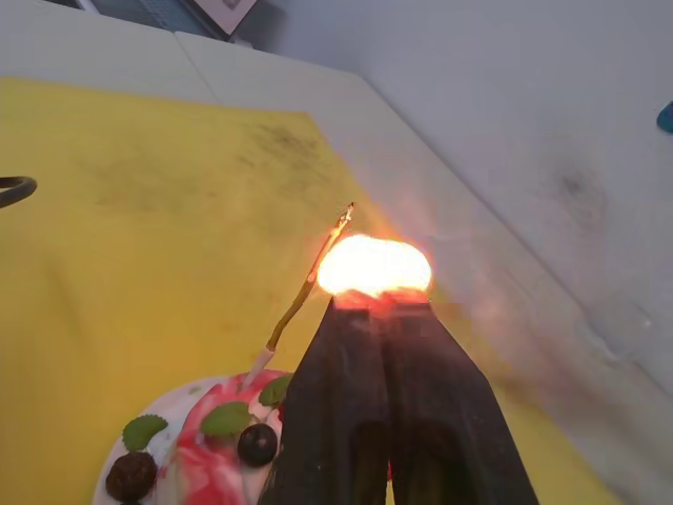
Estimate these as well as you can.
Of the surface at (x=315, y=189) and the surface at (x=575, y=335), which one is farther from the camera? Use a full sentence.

Between the surface at (x=575, y=335) and the surface at (x=315, y=189), the greater distance from the camera belongs to the surface at (x=575, y=335).

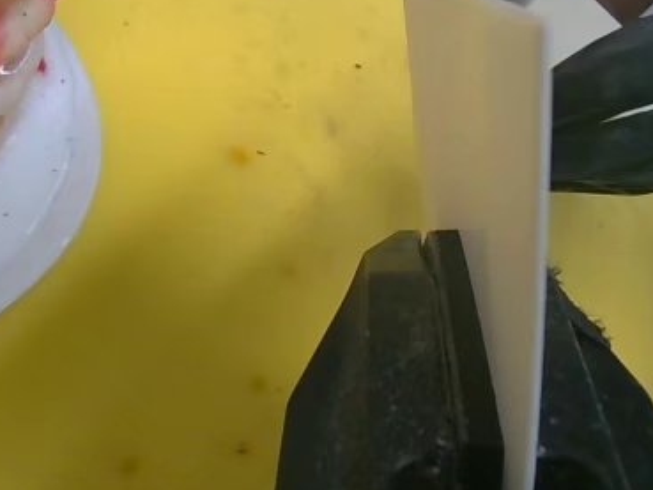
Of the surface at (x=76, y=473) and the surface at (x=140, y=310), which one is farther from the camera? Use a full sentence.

Between the surface at (x=140, y=310) and the surface at (x=76, y=473), the greater distance from the camera belongs to the surface at (x=140, y=310).

